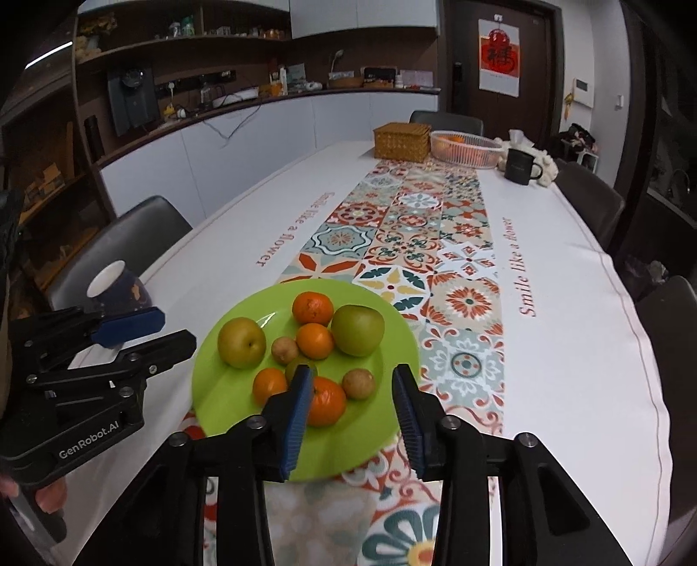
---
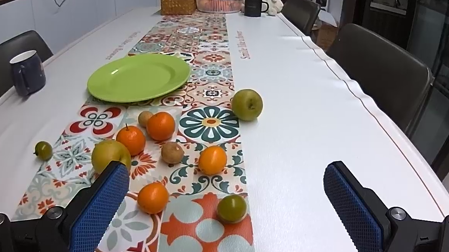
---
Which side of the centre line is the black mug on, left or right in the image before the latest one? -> right
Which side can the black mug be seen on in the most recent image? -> left
